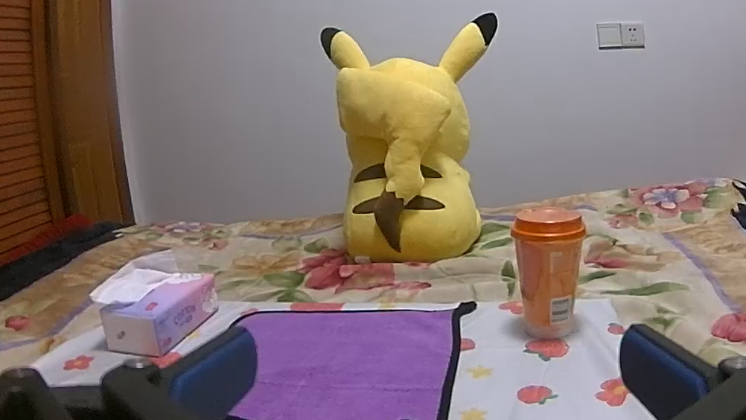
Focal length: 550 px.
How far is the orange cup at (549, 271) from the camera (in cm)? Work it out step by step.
Physical size ≈ 5.9 cm
Edges: (518, 276), (578, 268)
Size in pixels = √((578 − 518)² + (276 − 268)²) = 61 px
Depth = focal length × physical size / size in pixels = 550 × 5.9 / 61 = 53.2 cm
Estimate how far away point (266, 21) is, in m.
1.756
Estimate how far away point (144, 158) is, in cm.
185.0
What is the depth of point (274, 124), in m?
1.810
